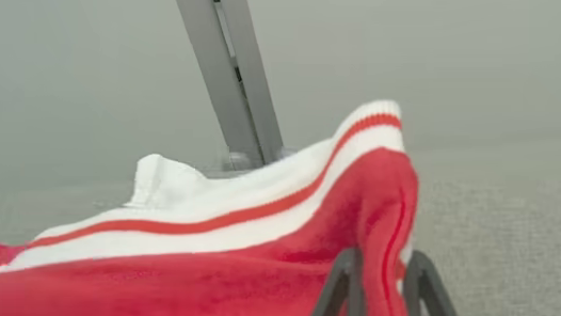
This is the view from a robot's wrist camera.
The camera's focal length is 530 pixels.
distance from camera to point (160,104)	696 millimetres
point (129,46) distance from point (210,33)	100 millimetres
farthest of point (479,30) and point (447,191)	point (479,30)
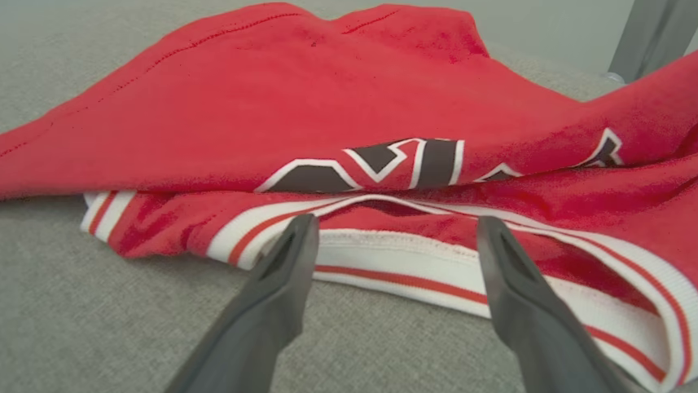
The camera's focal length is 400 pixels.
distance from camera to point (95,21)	369 millimetres
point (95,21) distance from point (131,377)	354 millimetres
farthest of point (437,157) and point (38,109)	point (38,109)
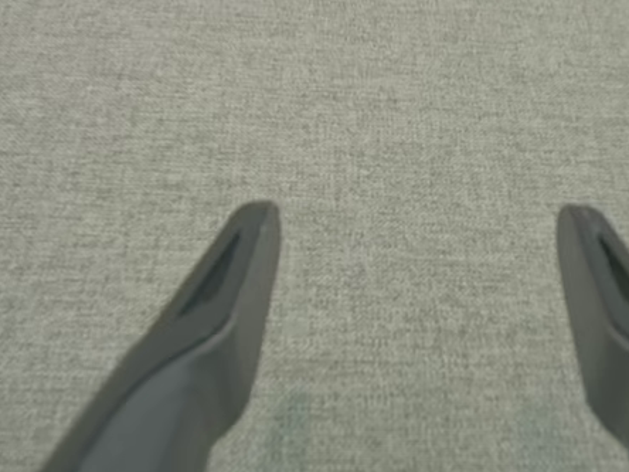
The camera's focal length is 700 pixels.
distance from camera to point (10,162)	171 millimetres
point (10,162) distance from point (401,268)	96 millimetres
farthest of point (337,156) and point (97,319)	point (337,156)
